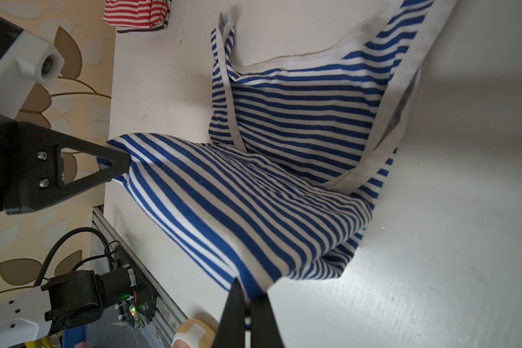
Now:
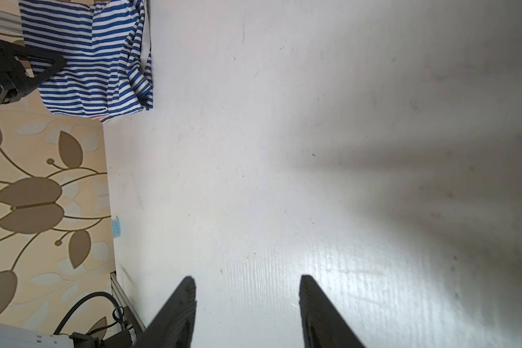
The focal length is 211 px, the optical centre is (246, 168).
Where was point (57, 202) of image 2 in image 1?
[43, 113]
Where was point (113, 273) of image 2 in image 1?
[98, 207]
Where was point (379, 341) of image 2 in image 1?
out of view
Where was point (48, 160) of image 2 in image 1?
hidden
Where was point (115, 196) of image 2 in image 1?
[123, 125]
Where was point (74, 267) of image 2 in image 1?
hidden
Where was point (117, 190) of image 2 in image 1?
[128, 120]
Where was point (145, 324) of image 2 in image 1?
on the gripper
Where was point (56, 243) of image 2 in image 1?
hidden
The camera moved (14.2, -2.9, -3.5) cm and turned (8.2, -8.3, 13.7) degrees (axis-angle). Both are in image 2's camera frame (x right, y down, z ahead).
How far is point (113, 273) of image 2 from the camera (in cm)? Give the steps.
Same point in image 1: (98, 207)
Lens distortion: small, but non-square pixels can throw off triangulation
Depth by eye ≈ 74.4 cm
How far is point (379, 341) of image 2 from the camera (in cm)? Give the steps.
Same point in image 1: out of view, so can't triangulate
Depth by eye ≈ 11.7 cm
